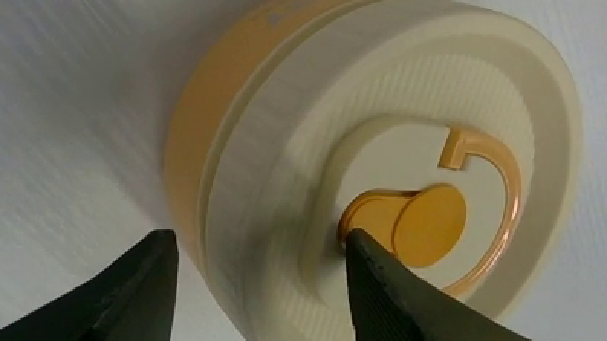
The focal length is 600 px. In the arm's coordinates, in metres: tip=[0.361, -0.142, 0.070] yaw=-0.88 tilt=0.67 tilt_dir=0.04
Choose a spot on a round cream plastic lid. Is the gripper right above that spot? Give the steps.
Round cream plastic lid: at (405, 69)
Going straight down, the gripper lands at: (256, 246)
Gap right in the image ~ 0.035 m
Gap up in the image ~ 0.042 m
Image right, in the arm's axes = (cos(yaw), sin(yaw)) = (cos(-0.88), sin(-0.88)) = (0.637, -0.771)
Image up, in the arm's axes = (-sin(yaw), cos(yaw)) = (0.771, 0.637)
Move = gap right * image right + gap up * image up = 0.035 * (0.637, -0.771) + 0.042 * (0.771, 0.637) = (0.055, 0.000) m
Target = tip + move = (0.361, -0.142) + (0.055, 0.000) = (0.416, -0.142) m
Distance to move = sqrt(0.055**2 + 0.000**2) = 0.055 m
Lined up (within 0.02 m)? 0.055 >= 0.02, so no
